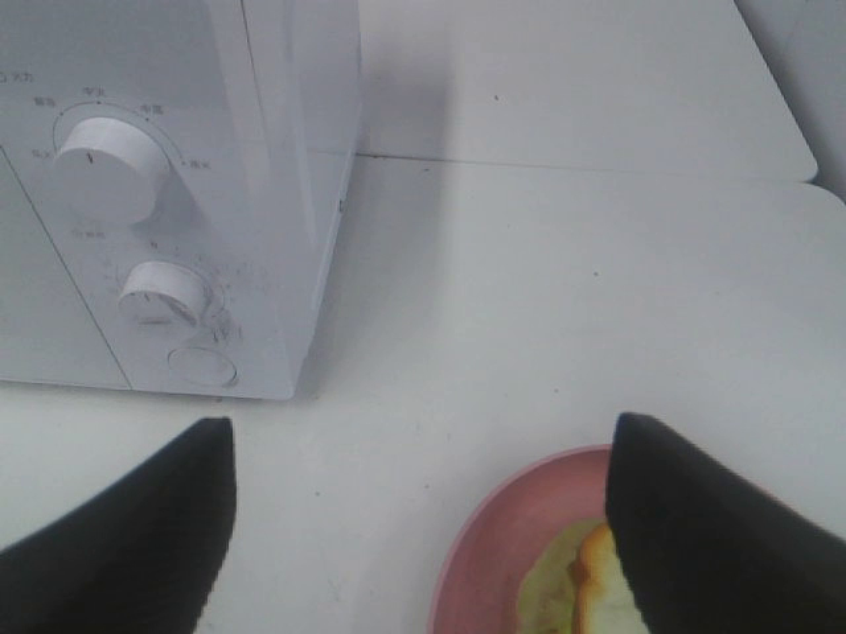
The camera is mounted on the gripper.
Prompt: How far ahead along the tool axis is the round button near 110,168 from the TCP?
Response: 13.6 centimetres.

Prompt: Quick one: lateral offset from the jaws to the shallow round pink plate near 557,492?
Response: Right: 7.4 centimetres.

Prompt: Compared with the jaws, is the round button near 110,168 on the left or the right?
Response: Left.

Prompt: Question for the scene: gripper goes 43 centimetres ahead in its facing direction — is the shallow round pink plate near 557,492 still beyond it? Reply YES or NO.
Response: NO.

